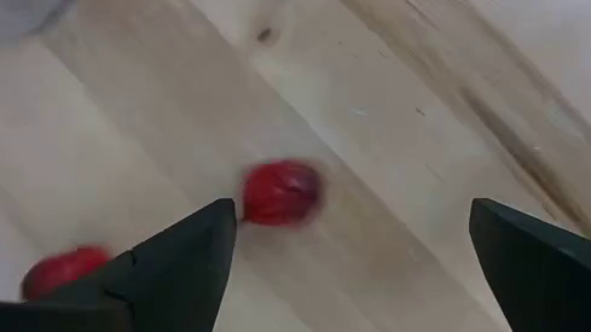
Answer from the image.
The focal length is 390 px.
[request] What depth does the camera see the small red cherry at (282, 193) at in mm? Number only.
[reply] 118
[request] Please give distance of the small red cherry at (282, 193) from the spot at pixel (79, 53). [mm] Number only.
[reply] 79
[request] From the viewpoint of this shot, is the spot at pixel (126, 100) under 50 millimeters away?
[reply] nope
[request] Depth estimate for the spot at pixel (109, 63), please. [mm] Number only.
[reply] 128
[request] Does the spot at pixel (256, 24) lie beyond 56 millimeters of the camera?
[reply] yep
